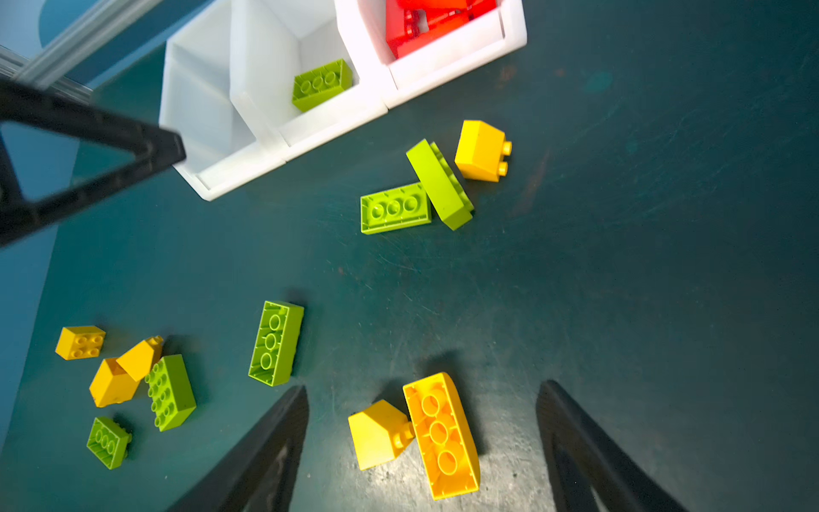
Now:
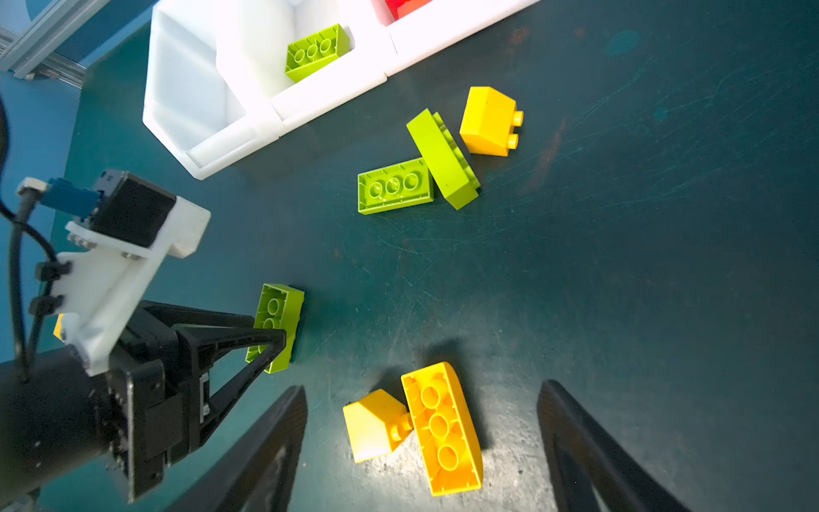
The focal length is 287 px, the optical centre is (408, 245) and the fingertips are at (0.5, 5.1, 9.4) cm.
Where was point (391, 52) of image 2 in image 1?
[392, 87]
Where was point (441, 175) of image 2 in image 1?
[438, 199]
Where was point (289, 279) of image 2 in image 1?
[290, 296]
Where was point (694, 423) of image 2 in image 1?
[669, 424]
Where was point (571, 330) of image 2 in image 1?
[558, 340]
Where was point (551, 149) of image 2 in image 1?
[538, 176]
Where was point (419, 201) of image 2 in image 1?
[418, 222]
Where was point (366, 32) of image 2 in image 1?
[369, 70]
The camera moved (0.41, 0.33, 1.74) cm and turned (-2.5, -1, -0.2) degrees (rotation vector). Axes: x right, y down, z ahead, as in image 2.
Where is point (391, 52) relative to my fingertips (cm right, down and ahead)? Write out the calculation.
In image 1: (392, 87)
Lens distortion: small
Without the rotation = (392, 87) rotated by (2.5, 1, 0.2) degrees = (397, 70)
Shift in y = 70 - 52 = 18 px
Pixels from centre = 70 - 245 = -175 px
Depth = (focal length · move down - pixels from centre · move ahead) / shift = (287 · 0.33 - (-175) · 1.74) / 18 = (94.71 - (-304.5)) / 18 = 399.21 / 18 = 22.2 cm
Right of the camera ≈ -1.3 cm
Down from the camera ≈ -13.9 cm
Offset = (right, down, depth) - fingertips = (-1.3, -13.9, 22.2) - (0.5, 5.1, 9.4) = (-1.8, -19.0, 12.8) cm
Between the fingers? no
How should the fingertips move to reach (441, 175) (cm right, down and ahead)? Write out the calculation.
In image 1: (438, 199)
Lens distortion: small, but non-square pixels can throw off triangulation
Depth ≈ 19.7 cm
Right of the camera ≈ 2.3 cm
Down from the camera ≈ -4.5 cm
Offset = (right, down, depth) - fingertips = (2.3, -4.5, 19.7) - (0.5, 5.1, 9.4) = (1.8, -9.6, 10.3) cm
Between the fingers? no
